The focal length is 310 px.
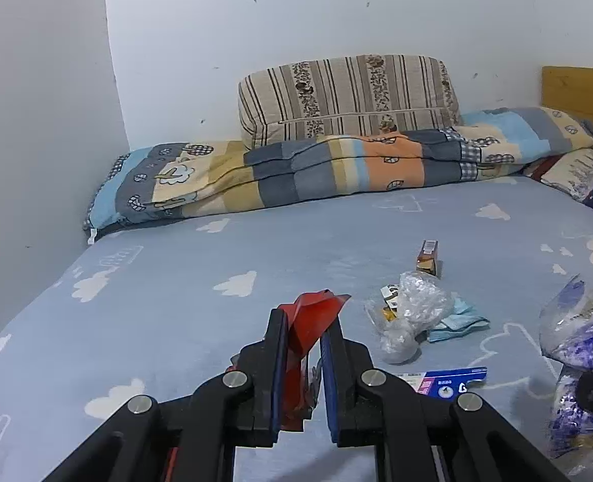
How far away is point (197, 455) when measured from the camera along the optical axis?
0.05 meters

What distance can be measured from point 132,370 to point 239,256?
1.068ft

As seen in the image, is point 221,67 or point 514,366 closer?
point 514,366

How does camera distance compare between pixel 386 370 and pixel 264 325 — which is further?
pixel 264 325

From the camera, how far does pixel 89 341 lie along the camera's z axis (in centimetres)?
41.9

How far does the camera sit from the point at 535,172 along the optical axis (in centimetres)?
76.0

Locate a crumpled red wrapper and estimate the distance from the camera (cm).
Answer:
(313, 312), 11.0 cm

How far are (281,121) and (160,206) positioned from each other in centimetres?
46.5

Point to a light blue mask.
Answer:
[457,323]

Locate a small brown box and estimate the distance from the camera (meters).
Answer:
(428, 257), 0.406 meters

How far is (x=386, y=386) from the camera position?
0.07 m

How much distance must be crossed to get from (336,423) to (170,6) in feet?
4.54

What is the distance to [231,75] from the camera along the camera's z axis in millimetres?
1045

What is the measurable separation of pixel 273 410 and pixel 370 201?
75.4cm

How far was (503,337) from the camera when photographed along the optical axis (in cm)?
30.7

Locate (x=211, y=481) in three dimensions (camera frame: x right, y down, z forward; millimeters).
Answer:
(-17, 46, 45)

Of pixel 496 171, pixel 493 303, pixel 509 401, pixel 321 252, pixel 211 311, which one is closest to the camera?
pixel 509 401

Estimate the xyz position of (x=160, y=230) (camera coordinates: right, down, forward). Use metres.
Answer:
(-0.397, -0.030, 0.847)

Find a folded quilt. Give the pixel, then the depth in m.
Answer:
[305, 173], 0.832 m

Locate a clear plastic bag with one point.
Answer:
(412, 310)

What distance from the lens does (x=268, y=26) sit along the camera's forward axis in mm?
958

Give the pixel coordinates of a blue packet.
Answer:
(445, 381)

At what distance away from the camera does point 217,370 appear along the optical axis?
0.35 metres
